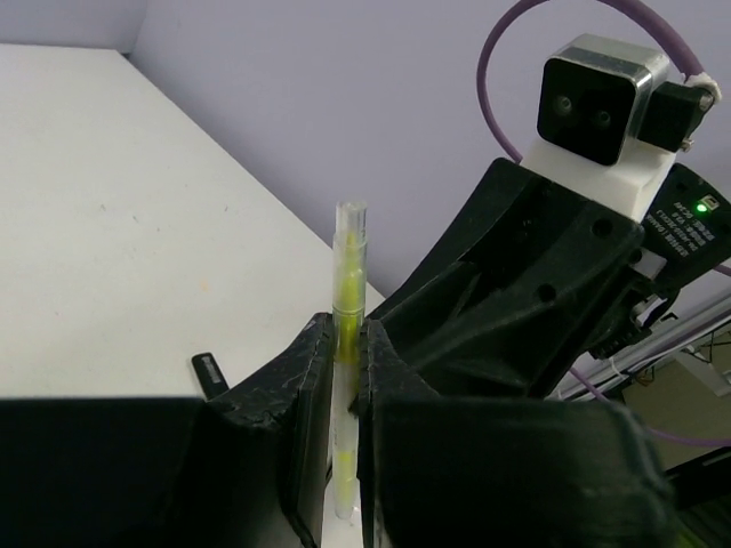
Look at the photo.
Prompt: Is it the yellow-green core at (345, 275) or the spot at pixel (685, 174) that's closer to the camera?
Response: The yellow-green core at (345, 275).

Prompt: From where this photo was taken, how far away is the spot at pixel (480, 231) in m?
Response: 0.186 m.

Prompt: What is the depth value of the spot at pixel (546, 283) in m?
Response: 0.165 m.

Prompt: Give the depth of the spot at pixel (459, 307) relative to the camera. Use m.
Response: 0.196 m.

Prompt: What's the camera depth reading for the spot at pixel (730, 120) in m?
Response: 0.560 m.

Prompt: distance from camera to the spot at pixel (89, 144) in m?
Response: 0.589 m.

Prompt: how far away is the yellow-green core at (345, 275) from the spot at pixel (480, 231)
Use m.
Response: 0.084 m.

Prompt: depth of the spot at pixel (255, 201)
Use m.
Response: 0.739 m.

